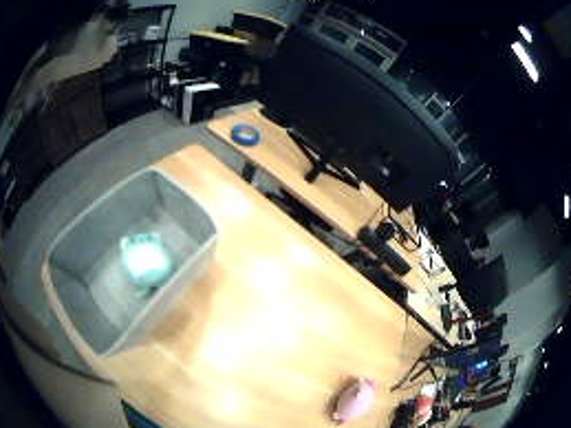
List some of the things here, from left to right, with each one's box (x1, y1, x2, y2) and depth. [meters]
1. light teal object: [119, 232, 174, 289], 0.272 m
2. blue tape roll: [231, 124, 260, 146], 0.612 m
3. black computer monitor: [260, 26, 456, 210], 0.502 m
4. black monitor stand: [289, 128, 359, 190], 0.601 m

